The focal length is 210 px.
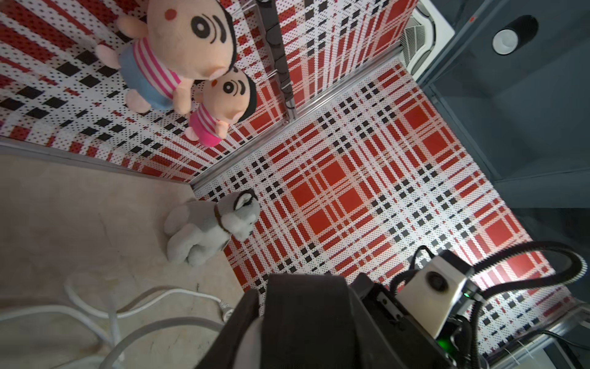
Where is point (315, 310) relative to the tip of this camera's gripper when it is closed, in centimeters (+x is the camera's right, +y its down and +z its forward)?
(0.6, -0.8, -2.2)

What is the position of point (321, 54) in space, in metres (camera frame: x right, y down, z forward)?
(0.068, -0.344, 0.596)

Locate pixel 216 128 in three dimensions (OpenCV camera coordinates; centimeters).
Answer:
(-17.0, -10.5, 43.2)

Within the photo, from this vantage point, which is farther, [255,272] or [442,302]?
[255,272]

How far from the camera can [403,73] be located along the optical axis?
820 mm

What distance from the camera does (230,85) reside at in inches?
15.91

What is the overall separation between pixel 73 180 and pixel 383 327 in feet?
1.802

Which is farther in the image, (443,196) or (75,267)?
(443,196)

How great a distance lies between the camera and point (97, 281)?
0.324 meters

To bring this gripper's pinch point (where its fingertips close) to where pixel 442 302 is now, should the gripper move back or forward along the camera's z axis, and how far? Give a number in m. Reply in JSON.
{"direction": "forward", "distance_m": 0.113}

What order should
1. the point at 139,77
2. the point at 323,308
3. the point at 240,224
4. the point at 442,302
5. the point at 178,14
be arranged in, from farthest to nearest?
the point at 240,224, the point at 139,77, the point at 178,14, the point at 442,302, the point at 323,308

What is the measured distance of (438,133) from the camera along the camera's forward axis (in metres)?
0.782

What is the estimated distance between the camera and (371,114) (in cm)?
81.2

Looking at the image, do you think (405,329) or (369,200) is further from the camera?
(369,200)

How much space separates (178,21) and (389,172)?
73.7cm

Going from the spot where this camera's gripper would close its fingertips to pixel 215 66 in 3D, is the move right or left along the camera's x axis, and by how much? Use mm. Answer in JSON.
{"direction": "left", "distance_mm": 112}

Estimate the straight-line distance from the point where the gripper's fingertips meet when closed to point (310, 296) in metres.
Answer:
0.023

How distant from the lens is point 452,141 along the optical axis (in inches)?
30.47

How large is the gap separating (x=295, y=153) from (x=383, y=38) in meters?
0.484

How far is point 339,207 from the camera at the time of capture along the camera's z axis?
30.74 inches

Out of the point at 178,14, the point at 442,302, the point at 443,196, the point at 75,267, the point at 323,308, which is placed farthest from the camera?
the point at 443,196

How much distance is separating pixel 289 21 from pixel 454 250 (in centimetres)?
84.1

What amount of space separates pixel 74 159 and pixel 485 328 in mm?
1214

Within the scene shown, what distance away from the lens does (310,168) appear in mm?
808

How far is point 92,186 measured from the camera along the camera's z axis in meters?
0.405

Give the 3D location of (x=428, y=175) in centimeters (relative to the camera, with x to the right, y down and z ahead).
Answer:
(48.1, -2.4, 76.7)

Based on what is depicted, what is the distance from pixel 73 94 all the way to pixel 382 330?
57.8 centimetres
